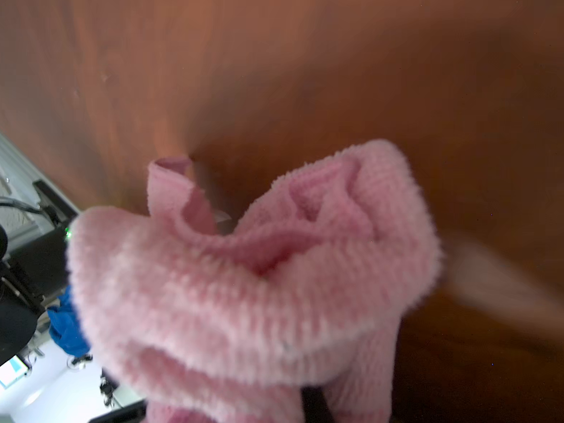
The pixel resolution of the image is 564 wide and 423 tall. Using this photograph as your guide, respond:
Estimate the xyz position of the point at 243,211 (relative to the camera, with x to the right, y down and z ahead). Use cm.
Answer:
(-1.7, 0.0, 10.8)

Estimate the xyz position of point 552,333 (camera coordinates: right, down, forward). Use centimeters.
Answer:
(7.1, 3.0, 6.3)

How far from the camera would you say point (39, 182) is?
0.994ft

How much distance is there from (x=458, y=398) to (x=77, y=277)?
13.6cm

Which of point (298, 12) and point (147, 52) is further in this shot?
point (147, 52)

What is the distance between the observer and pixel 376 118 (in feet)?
0.198

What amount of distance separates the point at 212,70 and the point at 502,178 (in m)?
0.085

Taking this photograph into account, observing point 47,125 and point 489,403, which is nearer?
point 489,403

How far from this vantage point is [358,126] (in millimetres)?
64

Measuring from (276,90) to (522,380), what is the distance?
0.112 m

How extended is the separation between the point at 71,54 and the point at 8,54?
0.093m

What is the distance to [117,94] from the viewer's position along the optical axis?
4.58 inches

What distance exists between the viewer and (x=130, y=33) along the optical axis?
0.300ft

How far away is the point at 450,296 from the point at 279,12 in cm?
8.9

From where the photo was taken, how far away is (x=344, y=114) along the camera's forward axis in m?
0.064

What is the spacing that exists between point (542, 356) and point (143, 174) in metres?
0.182

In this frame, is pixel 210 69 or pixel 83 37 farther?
pixel 83 37

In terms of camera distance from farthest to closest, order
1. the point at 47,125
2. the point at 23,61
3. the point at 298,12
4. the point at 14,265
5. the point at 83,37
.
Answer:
the point at 14,265, the point at 47,125, the point at 23,61, the point at 83,37, the point at 298,12

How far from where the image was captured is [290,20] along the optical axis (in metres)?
0.060

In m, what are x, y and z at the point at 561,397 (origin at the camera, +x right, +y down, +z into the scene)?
(0.082, 0.051, 0.071)

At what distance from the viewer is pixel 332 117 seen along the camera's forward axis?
6.6 cm

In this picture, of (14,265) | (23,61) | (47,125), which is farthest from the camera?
(14,265)

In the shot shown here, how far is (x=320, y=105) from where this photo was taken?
6.6cm
